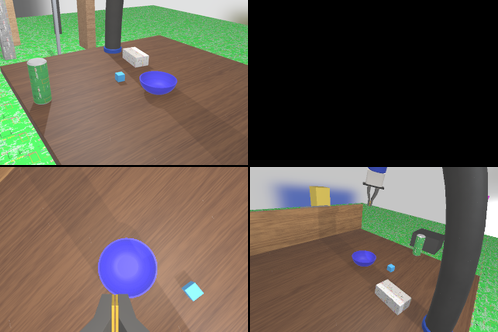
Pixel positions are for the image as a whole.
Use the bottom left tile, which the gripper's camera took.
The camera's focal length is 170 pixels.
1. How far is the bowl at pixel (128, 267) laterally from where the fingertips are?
It comes to 3.1 centimeters right.
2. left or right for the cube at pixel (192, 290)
right
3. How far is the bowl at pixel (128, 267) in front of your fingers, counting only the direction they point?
It's 29.6 centimeters.
